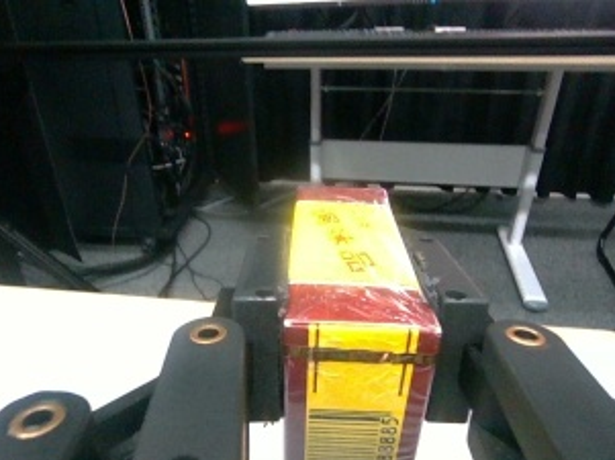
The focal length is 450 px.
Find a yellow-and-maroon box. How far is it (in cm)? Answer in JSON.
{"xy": [360, 322], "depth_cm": 6.6}
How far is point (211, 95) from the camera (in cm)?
189.1
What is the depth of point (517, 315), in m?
1.396
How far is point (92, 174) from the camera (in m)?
1.471
